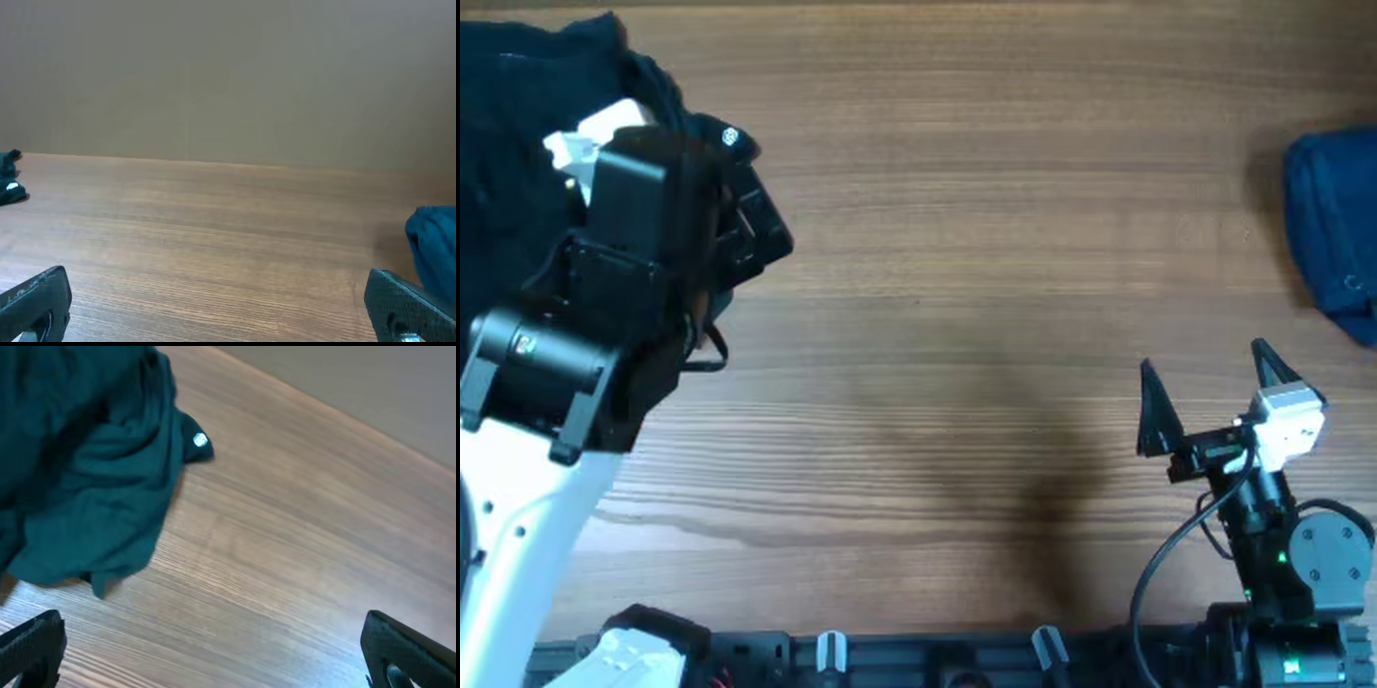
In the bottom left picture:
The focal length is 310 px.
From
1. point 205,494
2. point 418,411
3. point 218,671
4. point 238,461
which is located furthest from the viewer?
point 418,411

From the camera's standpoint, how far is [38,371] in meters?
0.299

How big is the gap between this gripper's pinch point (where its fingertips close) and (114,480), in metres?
0.294

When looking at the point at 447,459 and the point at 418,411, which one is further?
the point at 447,459

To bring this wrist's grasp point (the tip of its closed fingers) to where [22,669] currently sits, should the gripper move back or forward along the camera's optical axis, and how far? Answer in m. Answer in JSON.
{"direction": "back", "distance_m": 0.022}

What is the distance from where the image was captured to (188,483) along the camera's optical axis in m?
0.437

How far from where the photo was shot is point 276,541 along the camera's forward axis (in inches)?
17.63

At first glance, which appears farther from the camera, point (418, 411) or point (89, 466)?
point (418, 411)

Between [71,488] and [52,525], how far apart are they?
0.046 meters

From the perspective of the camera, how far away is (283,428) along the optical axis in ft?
1.687

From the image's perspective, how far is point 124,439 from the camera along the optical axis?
1.167 ft

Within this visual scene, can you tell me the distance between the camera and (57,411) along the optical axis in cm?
30.2

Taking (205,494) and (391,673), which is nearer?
(391,673)

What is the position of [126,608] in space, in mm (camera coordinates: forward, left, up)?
(366, 123, -110)

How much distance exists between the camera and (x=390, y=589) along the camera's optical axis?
0.475 meters

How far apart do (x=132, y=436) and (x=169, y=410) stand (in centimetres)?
8.7

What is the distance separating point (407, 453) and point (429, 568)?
211mm

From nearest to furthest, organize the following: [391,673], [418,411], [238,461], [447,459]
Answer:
[391,673], [238,461], [418,411], [447,459]

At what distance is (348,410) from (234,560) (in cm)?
34.8

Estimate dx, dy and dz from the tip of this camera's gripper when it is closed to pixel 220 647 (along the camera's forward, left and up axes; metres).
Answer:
(0.287, 0.006, -0.129)

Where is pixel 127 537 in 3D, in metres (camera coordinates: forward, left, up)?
(0.364, 0.120, -0.024)

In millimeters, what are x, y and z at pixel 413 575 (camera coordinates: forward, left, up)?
(495, -293, -93)

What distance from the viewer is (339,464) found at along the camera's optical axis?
52.3 centimetres

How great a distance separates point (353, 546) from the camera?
48.1 cm

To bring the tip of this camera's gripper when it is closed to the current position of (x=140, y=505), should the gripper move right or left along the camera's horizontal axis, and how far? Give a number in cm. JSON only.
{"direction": "left", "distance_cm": 9.8}

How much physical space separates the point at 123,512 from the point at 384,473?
44.3 cm

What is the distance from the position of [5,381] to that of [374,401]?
518 mm
